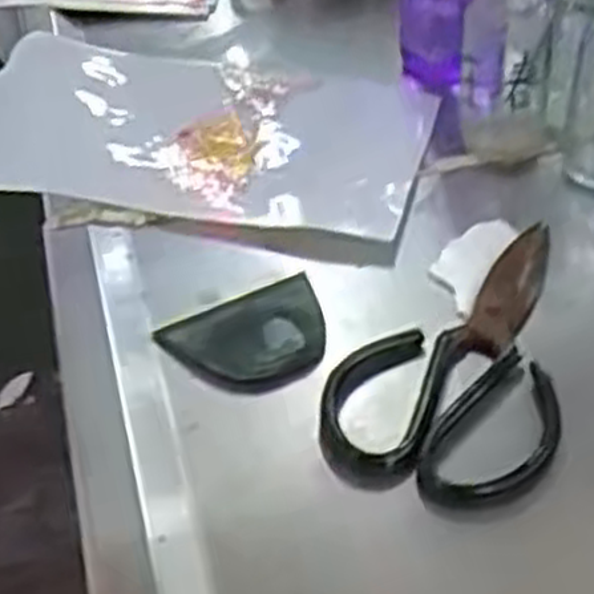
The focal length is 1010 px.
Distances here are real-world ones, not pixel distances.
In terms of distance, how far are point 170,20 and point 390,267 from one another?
30.3 cm

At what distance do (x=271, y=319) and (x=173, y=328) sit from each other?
0.048 metres

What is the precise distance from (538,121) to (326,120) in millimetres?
131

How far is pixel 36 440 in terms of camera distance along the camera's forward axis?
1154 mm

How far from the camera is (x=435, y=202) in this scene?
583 mm

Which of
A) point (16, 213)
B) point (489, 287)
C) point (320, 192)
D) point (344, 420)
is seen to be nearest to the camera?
point (344, 420)

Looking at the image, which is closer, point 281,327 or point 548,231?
point 281,327

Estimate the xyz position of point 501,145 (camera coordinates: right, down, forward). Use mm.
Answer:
(125, -93, 610)

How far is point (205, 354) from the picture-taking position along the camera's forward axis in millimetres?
484

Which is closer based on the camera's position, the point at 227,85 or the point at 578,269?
the point at 578,269

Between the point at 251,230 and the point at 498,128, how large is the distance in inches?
6.61

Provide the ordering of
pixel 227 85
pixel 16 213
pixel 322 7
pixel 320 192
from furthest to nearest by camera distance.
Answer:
pixel 16 213, pixel 322 7, pixel 227 85, pixel 320 192

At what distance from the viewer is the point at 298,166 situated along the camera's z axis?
594 millimetres

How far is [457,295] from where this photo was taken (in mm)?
509

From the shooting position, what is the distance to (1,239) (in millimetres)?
1542

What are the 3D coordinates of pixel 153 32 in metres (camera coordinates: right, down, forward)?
(-0.103, -0.190, 0.729)

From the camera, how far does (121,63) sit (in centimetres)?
69.4

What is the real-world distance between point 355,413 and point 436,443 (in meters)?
0.042

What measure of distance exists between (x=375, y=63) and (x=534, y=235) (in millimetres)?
198

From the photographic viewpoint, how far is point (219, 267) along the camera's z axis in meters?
0.533

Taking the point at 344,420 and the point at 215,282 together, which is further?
the point at 215,282

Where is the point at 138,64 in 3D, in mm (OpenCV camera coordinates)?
(-108, -159, 696)

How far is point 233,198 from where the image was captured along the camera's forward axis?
577 millimetres
